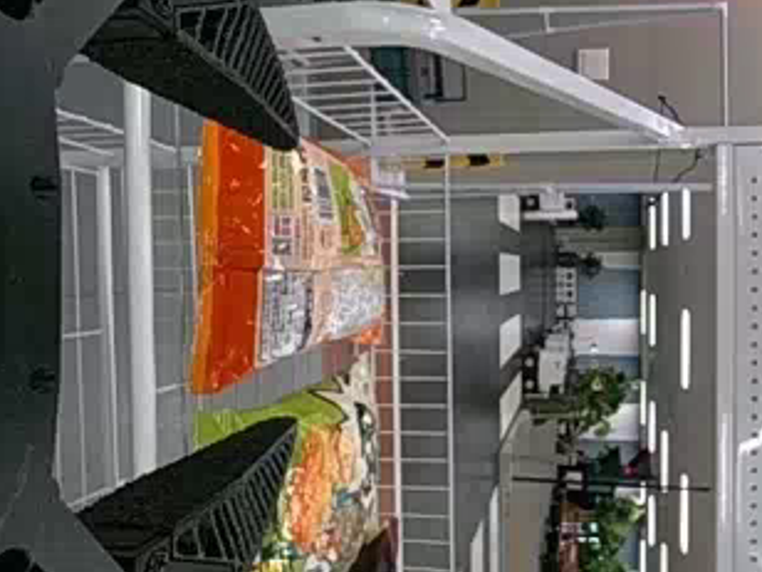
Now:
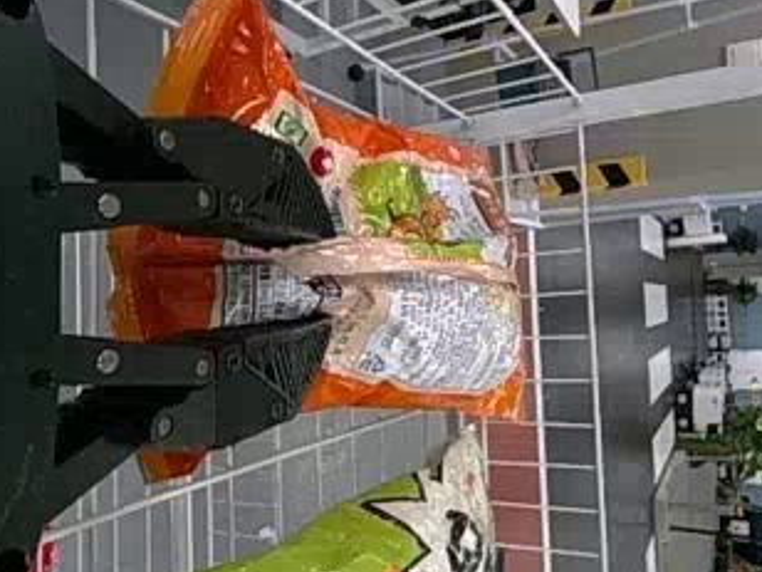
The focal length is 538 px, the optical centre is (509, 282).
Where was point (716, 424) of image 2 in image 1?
[558, 385]
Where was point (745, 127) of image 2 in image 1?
[589, 125]
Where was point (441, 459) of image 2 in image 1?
[348, 371]
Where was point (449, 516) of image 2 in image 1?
[355, 405]
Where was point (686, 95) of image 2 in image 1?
[513, 148]
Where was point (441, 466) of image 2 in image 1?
[349, 375]
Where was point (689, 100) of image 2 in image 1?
[514, 151]
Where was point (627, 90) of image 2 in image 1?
[477, 140]
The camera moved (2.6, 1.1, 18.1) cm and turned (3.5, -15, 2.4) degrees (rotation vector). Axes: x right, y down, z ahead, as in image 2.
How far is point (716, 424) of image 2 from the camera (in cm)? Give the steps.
Same point in image 1: (558, 385)
Lens distortion: small
With the camera's turn undone = (558, 385) rotated by (-3.5, 15, -2.4) degrees = (714, 422)
Shift in x = 714 − 716 = -2 px, too small to triangulate
Estimated depth ≈ 720.3 cm
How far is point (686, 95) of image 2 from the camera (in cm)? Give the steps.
Same point in image 1: (513, 148)
Lens distortion: small
With the camera's turn undone = (513, 148) rotated by (-3.5, 15, -2.4) degrees = (651, 175)
Shift in y = 175 − 95 = 80 px
Pixels from centre = 175 − 282 = -107 px
Depth = (focal length × move down − pixels from centre × move ahead) / shift = (538 × 1.1 − (-107) × 18.1) / 80 = (591.8 − (-1936.7)) / 80 = 2528.5 / 80 = 31.6 cm
